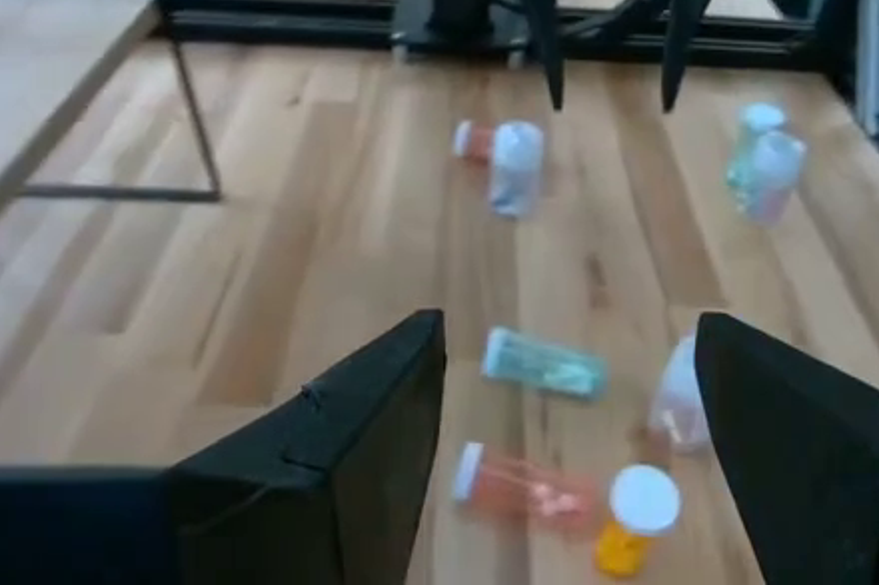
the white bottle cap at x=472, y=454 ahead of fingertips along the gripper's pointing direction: 0.159 m
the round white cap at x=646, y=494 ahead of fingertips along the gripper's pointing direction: 0.103 m
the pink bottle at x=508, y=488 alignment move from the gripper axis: 0.018 m left, 0.168 m down
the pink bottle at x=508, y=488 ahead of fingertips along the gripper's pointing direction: 0.155 m
